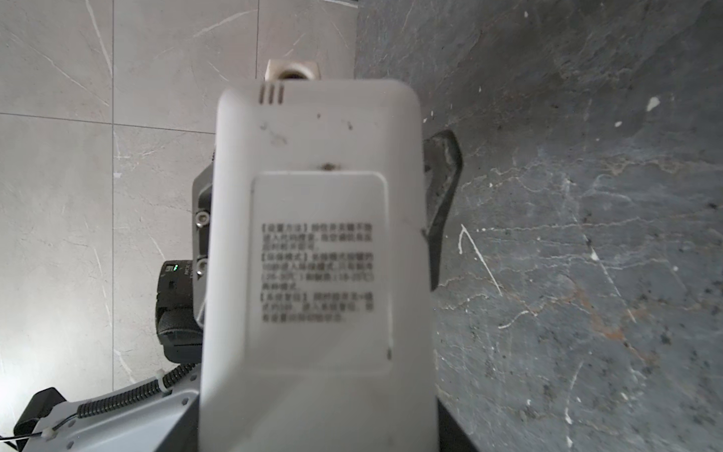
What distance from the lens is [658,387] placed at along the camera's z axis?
18.2cm

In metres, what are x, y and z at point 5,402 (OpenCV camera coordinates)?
(-0.654, 0.303, 0.544)

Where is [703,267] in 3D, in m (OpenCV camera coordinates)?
(0.147, 0.016, 0.167)

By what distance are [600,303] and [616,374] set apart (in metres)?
0.034

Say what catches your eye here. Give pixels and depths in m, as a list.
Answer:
- printed label (317, 272): 0.080 m

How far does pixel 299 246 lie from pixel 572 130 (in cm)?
21.1

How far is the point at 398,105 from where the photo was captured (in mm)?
88

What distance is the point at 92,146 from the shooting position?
21.43 inches

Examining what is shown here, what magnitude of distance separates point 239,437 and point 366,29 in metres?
0.603

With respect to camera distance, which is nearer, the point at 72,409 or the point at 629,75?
the point at 629,75

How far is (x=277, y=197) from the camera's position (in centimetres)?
8.1

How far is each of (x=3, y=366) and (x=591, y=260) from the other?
2.876 ft

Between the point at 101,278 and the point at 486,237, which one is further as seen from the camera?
the point at 101,278

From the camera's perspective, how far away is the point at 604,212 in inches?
8.08

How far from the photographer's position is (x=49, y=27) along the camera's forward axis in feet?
1.630

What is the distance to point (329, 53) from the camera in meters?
0.676

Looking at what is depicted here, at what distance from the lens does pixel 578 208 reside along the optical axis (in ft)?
0.717

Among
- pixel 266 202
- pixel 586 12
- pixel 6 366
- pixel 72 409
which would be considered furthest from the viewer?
pixel 6 366
